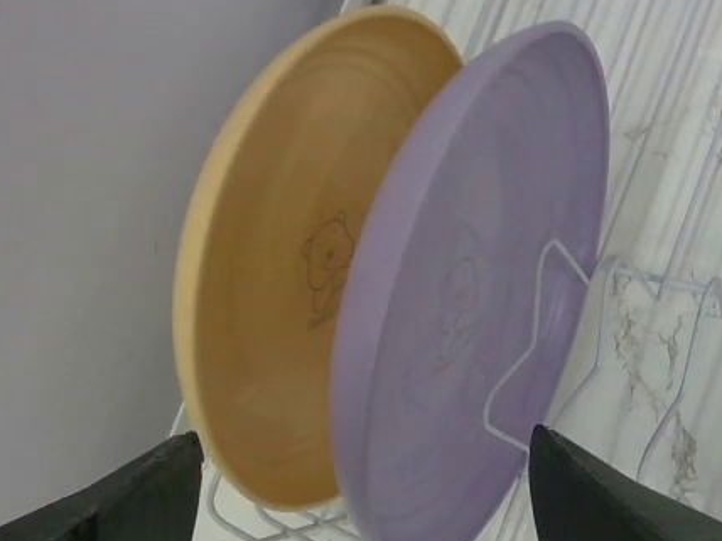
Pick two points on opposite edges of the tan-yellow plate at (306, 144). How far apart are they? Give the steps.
Physical size ≈ 16.1 cm
Edges: (226, 475), (362, 9)
Size in pixels = √((362 - 226)² + (475 - 9)²) = 485 px
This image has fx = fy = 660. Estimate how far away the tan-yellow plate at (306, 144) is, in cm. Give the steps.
Depth = focal length × physical size / size in pixels = 660 × 16.1 / 485 = 21.9 cm
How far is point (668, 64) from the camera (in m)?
0.349
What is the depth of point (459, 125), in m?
0.165
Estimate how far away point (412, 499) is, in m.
0.232
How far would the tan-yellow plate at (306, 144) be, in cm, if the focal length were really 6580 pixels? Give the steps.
Depth = focal length × physical size / size in pixels = 6580 × 16.1 / 485 = 218.4 cm
